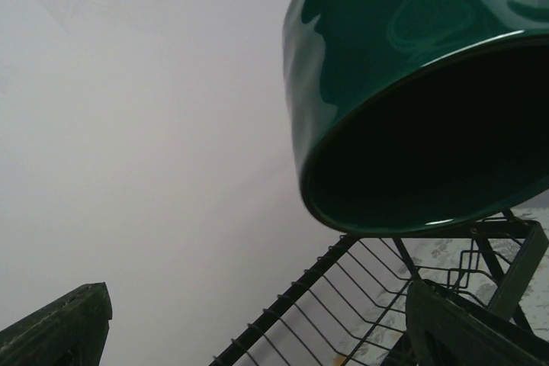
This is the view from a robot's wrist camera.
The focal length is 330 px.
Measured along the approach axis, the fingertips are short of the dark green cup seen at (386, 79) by 0.011 meters.
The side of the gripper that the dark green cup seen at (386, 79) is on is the right.
